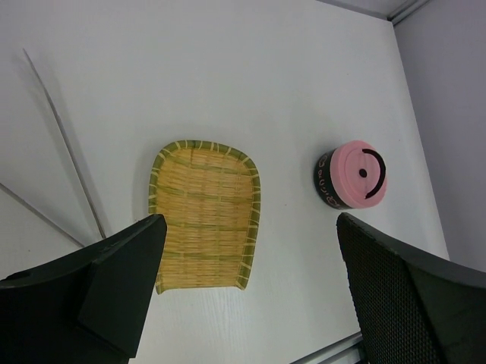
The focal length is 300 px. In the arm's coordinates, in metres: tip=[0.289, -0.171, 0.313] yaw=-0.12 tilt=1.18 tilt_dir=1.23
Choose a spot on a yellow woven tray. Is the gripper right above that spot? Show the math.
Yellow woven tray: pixel (205, 182)
Where the gripper would land: (148, 245)
Error right in the image ≈ 0.074 m
Error up in the image ≈ 0.096 m
Image right, in the arm's axes = (cos(yaw), sin(yaw)) = (cos(-0.12), sin(-0.12)) = (0.993, -0.120)
Image up, in the arm's axes = (-sin(yaw), cos(yaw)) = (0.120, 0.993)
Move = error right × image right + error up × image up = 0.074 × (0.993, -0.120) + 0.096 × (0.120, 0.993) = (0.085, 0.086) m
Target = tip + move = (0.289, -0.171) + (0.085, 0.086) = (0.374, -0.085) m
Distance to move = √(0.085² + 0.086²) = 0.121 m
Lined up (within 0.02 m)? 0.121 ≥ 0.02, so no
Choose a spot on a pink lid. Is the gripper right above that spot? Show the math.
Pink lid: pixel (357, 171)
Where the gripper would land: (148, 245)
Error right in the image ≈ 0.331 m
Error up in the image ≈ 0.132 m
Image right, in the arm's axes = (cos(yaw), sin(yaw)) = (cos(-0.12), sin(-0.12)) = (0.993, -0.120)
Image up, in the arm's axes = (-sin(yaw), cos(yaw)) = (0.120, 0.993)
Move = error right × image right + error up × image up = 0.331 × (0.993, -0.120) + 0.132 × (0.120, 0.993) = (0.345, 0.091) m
Target = tip + move = (0.289, -0.171) + (0.345, 0.091) = (0.634, -0.080) m
Distance to move = √(0.345² + 0.091²) = 0.357 m
Lined up (within 0.02 m)? 0.357 ≥ 0.02, so no
